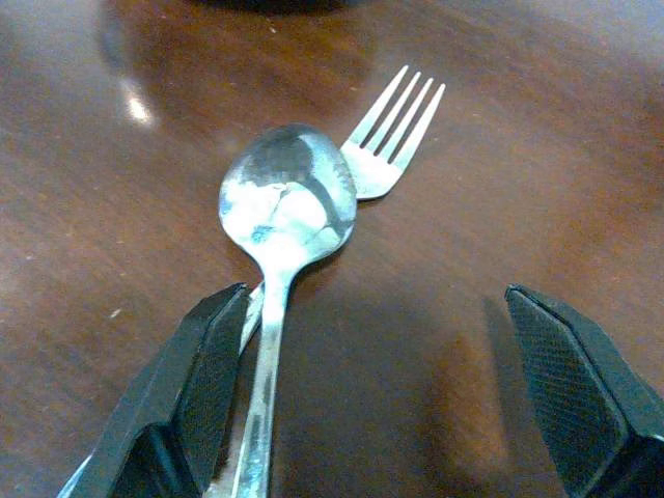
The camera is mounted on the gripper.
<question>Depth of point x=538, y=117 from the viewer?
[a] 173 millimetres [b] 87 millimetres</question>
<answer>[a] 173 millimetres</answer>
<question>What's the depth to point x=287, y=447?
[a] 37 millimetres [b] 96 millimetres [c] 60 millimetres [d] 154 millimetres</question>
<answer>[b] 96 millimetres</answer>
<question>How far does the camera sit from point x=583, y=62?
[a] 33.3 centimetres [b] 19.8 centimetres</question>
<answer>[b] 19.8 centimetres</answer>
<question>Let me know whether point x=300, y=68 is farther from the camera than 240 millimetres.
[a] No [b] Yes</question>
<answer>[a] No</answer>
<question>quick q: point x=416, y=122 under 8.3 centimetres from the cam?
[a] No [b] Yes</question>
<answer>[a] No</answer>
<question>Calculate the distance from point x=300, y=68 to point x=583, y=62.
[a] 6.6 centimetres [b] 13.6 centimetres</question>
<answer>[b] 13.6 centimetres</answer>
